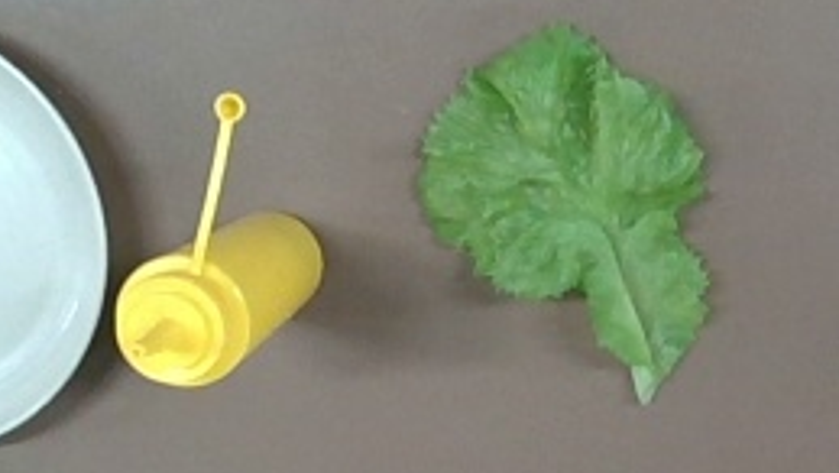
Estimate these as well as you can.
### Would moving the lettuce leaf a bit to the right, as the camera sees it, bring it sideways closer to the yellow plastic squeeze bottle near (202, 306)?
No.

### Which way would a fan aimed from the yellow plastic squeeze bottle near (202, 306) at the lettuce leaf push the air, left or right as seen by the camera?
Right.

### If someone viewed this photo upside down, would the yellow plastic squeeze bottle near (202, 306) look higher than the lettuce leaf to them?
Yes.

